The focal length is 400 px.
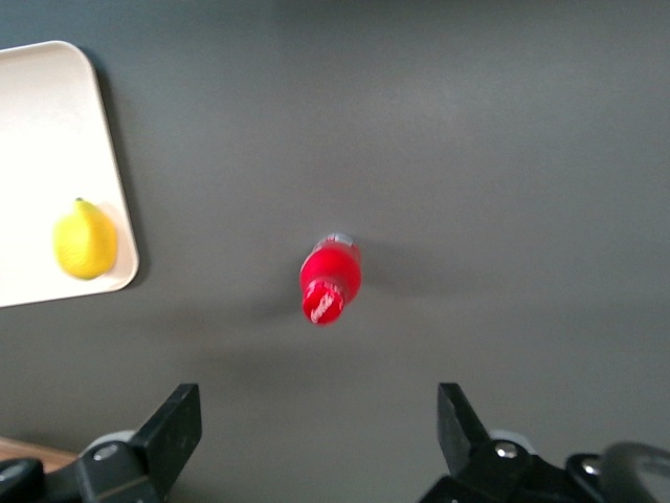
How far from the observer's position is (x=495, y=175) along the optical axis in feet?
1.374

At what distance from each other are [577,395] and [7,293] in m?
0.657

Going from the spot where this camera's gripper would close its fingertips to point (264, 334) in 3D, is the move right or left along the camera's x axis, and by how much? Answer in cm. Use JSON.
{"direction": "left", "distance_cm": 7.5}

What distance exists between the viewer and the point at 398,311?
17.51 inches

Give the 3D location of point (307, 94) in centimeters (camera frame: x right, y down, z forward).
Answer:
(-3.3, -16.1, 41.3)

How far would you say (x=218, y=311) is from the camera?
45.1 cm

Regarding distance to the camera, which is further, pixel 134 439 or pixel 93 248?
pixel 93 248

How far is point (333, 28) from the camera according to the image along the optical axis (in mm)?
402

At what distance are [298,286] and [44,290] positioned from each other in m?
0.290

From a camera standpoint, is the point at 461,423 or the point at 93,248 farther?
the point at 93,248

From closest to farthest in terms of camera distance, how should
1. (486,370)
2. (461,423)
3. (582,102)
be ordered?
(461,423) < (582,102) < (486,370)

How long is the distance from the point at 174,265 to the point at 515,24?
0.433 m

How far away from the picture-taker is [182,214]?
436 mm

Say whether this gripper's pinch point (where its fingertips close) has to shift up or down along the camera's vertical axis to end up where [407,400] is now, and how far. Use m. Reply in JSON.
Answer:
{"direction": "down", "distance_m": 0.117}

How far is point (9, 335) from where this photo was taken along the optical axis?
18.22 inches

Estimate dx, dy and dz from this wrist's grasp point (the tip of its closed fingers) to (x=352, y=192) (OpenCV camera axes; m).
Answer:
(0.023, -0.116, 0.272)

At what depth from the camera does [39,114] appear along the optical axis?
1.387 feet

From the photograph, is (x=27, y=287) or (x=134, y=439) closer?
(x=134, y=439)

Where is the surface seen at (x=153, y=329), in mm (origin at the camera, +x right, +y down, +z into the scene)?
(-212, 88, 457)

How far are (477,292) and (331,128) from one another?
0.235 meters

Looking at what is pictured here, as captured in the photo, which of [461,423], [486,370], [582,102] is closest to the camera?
[461,423]

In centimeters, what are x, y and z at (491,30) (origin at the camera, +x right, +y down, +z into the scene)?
(15.1, -22.0, 39.7)

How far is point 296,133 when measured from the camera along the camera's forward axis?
0.419 meters

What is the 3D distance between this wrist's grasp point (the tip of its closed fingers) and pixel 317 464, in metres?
0.378

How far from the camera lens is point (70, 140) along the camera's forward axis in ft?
1.398

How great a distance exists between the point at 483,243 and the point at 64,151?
18.06 inches

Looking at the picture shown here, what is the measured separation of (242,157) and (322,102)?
10.2 cm
